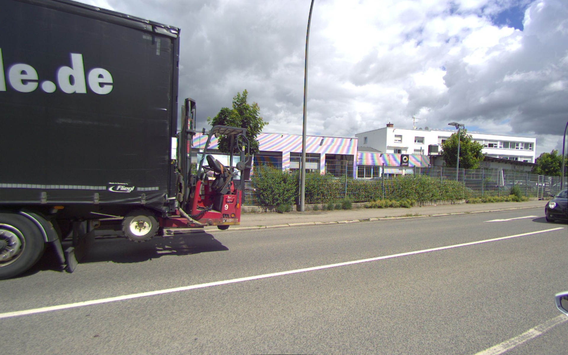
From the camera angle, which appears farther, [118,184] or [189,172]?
[189,172]

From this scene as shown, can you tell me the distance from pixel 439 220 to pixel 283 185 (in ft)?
19.7

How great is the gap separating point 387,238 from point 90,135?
666 centimetres

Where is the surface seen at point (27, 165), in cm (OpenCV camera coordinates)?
(-373, -20, 419)

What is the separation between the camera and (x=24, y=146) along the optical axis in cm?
416

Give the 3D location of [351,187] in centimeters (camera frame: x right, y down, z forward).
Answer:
(309, 35, 1385)

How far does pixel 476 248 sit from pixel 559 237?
133 inches

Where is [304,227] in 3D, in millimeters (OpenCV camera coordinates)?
(541, 1392, 8730)

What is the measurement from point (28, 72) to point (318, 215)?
876 cm

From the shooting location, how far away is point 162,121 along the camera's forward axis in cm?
498

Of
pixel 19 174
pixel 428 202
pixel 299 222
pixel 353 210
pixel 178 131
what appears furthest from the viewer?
pixel 428 202

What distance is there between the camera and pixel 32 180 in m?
4.18

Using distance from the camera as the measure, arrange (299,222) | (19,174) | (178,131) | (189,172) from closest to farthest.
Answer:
(19,174) < (189,172) < (178,131) < (299,222)

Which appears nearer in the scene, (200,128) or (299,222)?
(200,128)

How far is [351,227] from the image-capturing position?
8996 mm

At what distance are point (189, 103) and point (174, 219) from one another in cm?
234

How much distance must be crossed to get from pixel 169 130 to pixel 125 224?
5.50 feet

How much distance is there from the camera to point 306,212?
1155cm

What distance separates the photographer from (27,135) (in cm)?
416

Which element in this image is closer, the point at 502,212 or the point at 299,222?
the point at 299,222

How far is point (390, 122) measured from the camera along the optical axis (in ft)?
207

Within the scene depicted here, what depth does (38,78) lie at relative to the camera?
4180mm

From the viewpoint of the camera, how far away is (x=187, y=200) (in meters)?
5.68
